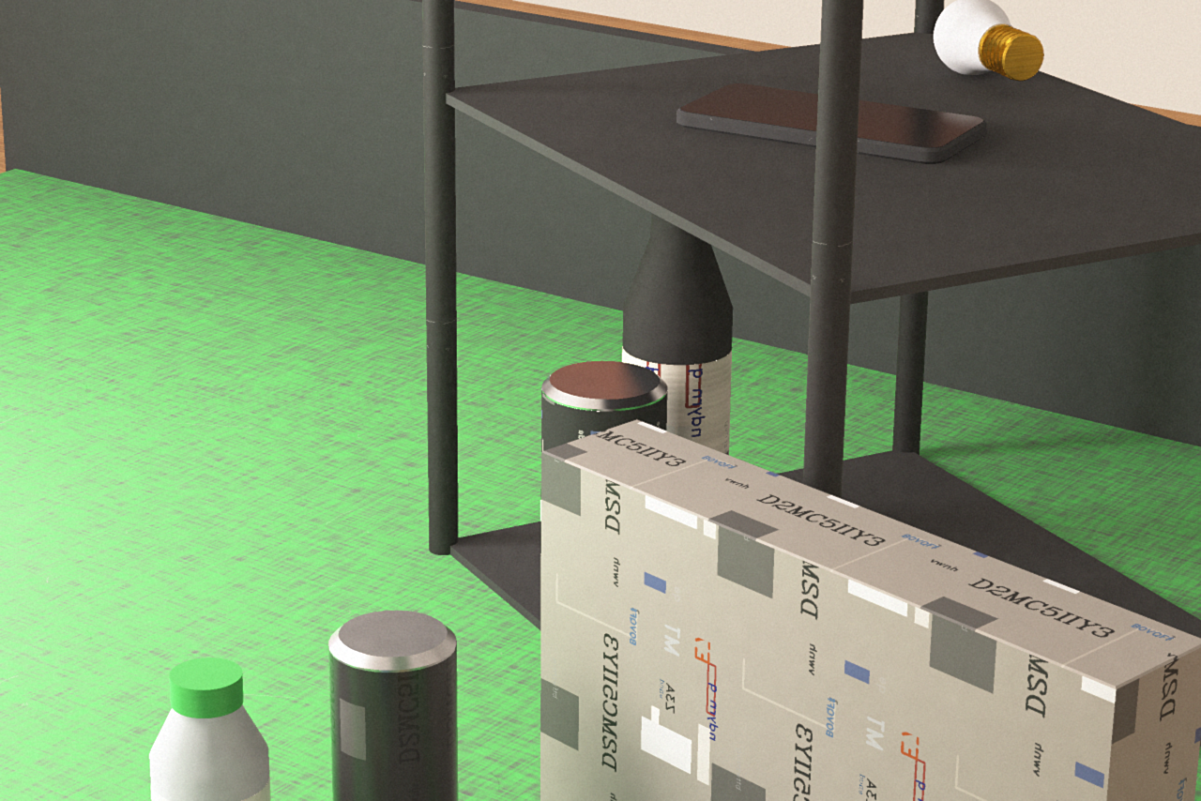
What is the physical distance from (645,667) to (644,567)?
0.045 metres

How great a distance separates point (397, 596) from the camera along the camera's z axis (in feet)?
4.926

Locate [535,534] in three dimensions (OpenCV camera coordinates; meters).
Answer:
(-0.037, 0.076, 1.568)

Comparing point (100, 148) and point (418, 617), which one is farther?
point (100, 148)

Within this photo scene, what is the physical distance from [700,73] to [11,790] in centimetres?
53.0

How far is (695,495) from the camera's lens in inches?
44.69

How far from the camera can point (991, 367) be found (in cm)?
178.9

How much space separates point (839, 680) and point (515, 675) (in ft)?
1.188

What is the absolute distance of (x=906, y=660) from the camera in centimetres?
104.9

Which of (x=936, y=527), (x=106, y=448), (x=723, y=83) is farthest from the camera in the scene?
(x=106, y=448)

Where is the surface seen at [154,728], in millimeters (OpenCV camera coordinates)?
(-218, 160, 1355)

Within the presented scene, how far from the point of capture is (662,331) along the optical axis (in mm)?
1490

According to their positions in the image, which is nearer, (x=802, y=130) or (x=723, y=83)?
(x=802, y=130)

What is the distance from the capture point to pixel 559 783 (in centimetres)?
122.6

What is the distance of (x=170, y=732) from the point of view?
1142mm

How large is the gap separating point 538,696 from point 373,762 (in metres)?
0.258

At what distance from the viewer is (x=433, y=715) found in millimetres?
1140
